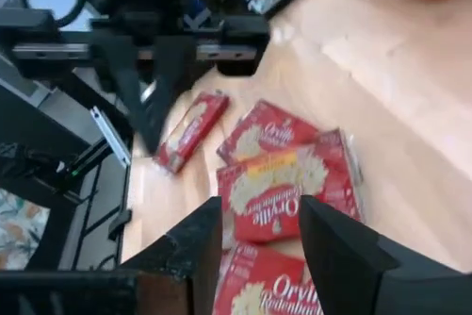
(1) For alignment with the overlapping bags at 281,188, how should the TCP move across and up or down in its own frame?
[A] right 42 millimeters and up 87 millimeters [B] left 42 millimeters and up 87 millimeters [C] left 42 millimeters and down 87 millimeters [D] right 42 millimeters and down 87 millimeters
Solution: D
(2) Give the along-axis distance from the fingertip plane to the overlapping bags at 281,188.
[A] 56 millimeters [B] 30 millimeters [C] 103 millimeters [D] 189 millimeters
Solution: D
